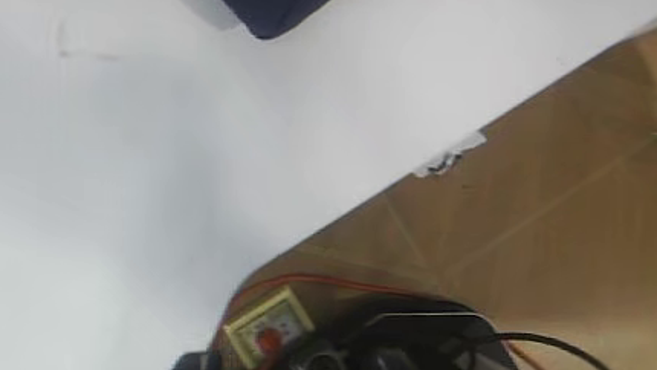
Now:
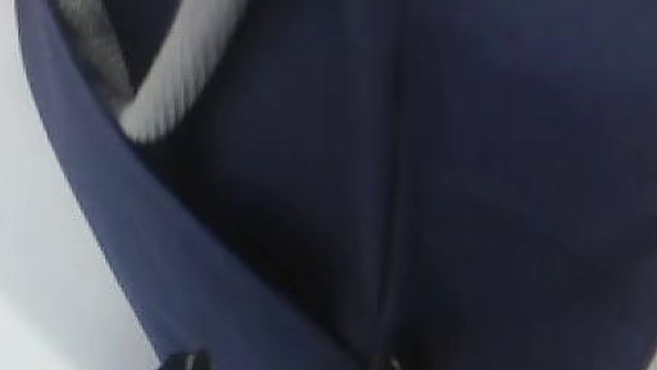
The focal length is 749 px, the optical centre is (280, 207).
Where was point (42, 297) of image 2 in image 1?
out of view
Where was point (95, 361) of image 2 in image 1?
[113, 16]
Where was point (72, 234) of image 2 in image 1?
out of view
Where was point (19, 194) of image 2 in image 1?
out of view
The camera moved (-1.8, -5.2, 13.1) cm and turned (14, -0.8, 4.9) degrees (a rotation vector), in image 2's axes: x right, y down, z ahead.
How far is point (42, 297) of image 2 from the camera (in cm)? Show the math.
Match in image 1: out of view, so can't triangulate
Depth ≈ 29.0 cm
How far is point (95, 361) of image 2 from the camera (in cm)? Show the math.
Match in image 1: (113, 16)
Lens distortion: small
Corrected for the turn = (113, 16) rotated by (-14, 0.8, -4.9) degrees = (121, 217)
Disparity in y = 217 - 361 = -144 px
Pixels from centre = 217 - 207 = 10 px
Depth = (focal length × move down - pixels from centre × move ahead) / disparity = (749 × (-5.2) - 10 × 13.1) / (-144) = (-3894.8 - 131) / (-144) = -4025.8 / (-144) = 28.0 cm
